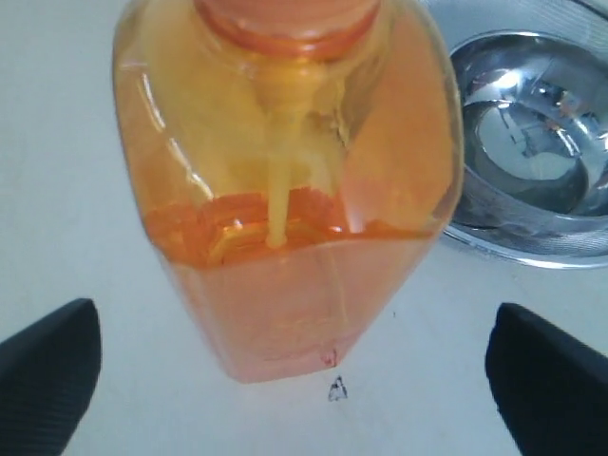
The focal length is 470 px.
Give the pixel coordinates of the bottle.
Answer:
[284,189]

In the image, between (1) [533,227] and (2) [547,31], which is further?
(2) [547,31]

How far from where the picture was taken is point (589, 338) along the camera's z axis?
0.934ft

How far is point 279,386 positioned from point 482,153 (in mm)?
186

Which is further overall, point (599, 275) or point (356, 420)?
point (599, 275)

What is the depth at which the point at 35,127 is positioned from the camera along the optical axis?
1.083ft

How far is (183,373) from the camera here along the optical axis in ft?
0.84

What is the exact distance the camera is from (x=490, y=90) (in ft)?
1.01

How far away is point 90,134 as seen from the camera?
33.1 centimetres

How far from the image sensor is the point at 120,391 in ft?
0.82

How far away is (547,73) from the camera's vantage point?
307 millimetres

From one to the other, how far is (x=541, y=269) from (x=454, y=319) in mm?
72

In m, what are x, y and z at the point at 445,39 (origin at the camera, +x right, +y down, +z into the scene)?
(0.106, -0.126, 0.353)

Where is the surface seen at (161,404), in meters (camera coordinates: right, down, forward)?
(-0.075, 0.104, 0.249)

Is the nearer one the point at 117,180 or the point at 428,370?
the point at 428,370

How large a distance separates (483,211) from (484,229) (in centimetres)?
1.0

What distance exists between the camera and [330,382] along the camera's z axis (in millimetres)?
261

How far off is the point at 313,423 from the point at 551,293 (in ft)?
0.56
